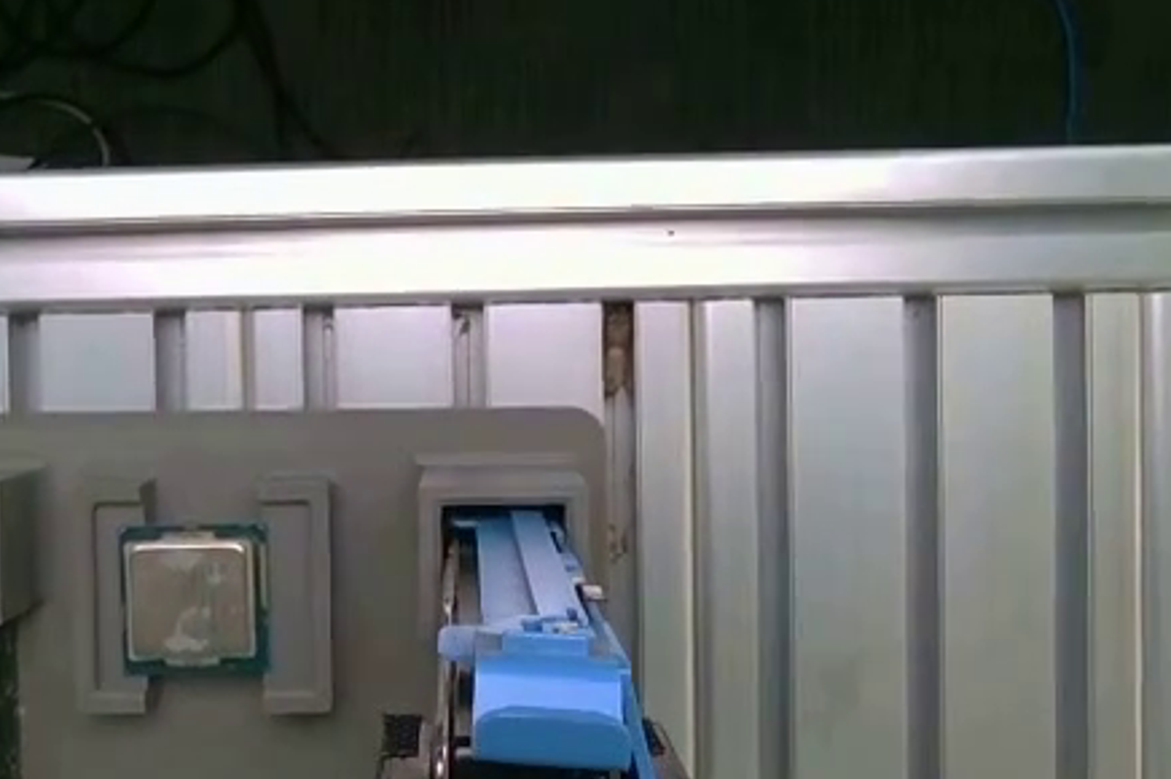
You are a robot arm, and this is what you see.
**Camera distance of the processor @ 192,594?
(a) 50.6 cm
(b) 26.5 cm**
b

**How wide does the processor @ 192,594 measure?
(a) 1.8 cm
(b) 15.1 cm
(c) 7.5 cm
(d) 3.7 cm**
d

